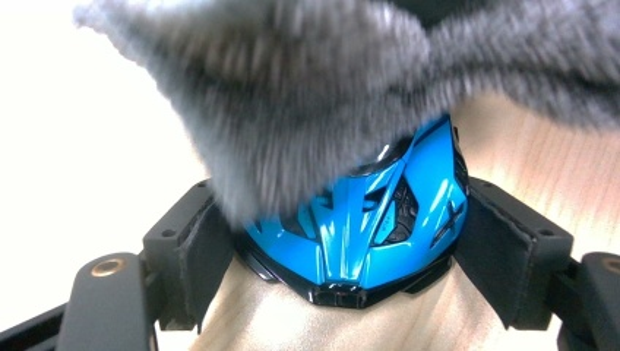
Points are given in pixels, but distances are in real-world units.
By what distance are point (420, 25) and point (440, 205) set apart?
4.3cm

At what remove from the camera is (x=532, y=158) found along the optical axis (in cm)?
12.2

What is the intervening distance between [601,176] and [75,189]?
0.195 meters

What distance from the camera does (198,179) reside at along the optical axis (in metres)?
0.117

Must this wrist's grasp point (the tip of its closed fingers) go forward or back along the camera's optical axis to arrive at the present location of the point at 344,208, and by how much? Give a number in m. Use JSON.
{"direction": "back", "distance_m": 0.027}

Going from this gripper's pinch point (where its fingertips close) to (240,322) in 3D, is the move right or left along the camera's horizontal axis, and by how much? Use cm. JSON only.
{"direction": "left", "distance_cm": 3.0}

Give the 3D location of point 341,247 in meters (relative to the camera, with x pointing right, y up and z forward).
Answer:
(0.008, -0.019, 0.084)

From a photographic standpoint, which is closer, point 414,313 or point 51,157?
point 414,313

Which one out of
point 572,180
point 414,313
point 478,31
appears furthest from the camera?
point 572,180

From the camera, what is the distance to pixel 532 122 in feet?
0.430

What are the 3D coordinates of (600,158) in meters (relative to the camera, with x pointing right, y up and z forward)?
(0.113, 0.007, 0.122)

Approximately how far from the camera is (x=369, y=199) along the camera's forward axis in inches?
3.44

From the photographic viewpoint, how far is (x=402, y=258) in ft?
0.276

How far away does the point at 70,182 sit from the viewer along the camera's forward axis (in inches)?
4.56

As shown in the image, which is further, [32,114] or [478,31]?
[32,114]

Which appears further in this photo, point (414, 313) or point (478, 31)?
point (414, 313)

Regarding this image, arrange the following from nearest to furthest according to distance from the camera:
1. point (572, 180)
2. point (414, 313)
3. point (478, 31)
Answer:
point (478, 31) < point (414, 313) < point (572, 180)

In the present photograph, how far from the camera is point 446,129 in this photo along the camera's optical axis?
87mm

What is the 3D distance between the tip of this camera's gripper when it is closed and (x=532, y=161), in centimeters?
7.8

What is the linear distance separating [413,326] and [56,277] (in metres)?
0.111

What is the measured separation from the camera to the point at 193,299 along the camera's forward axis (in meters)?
0.066

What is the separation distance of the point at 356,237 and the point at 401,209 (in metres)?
0.015

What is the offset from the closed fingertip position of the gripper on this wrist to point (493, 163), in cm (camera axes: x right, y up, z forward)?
(6.0, 1.2, 0.7)

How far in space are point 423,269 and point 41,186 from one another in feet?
0.436

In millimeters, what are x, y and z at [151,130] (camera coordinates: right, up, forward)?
(-64, 18, 128)

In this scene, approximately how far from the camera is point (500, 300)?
0.223ft

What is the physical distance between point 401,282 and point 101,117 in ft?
0.431
